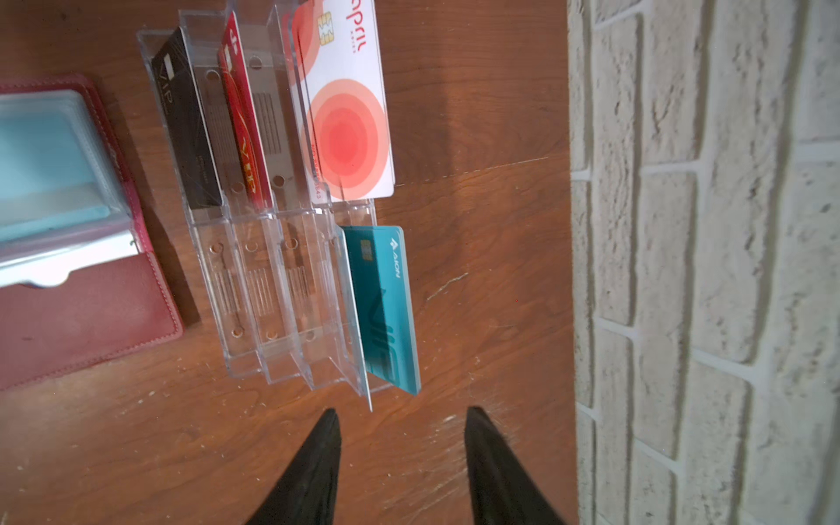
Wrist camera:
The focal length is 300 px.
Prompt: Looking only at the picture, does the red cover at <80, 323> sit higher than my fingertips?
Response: Yes.

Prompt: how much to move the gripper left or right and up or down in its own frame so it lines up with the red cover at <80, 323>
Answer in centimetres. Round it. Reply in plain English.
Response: The sideways and vertical offset from the gripper's axis to the red cover at <80, 323> is 20 centimetres left and 3 centimetres down.

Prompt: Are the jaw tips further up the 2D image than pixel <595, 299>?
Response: No.

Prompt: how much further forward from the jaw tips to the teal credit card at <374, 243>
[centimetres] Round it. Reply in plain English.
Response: Something like 8 centimetres.

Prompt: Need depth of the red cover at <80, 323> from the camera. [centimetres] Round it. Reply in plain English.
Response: 18 centimetres, roughly.

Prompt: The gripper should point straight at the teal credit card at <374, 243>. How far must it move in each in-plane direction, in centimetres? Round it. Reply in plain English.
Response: 1 centimetre left and 2 centimetres up to line up with the teal credit card at <374, 243>.

